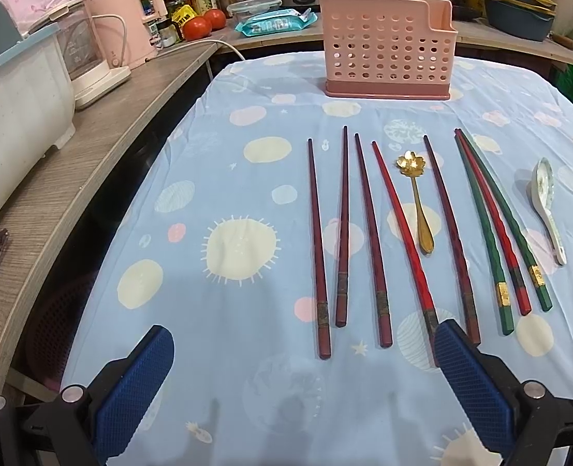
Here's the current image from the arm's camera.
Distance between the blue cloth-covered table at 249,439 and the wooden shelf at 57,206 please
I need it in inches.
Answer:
11.3
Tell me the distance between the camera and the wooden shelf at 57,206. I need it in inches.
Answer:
10.7
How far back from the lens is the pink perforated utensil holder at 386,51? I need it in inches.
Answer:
13.8
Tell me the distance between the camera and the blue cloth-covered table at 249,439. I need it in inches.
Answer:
6.3
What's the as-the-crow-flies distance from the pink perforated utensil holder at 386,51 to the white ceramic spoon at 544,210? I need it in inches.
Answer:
10.8
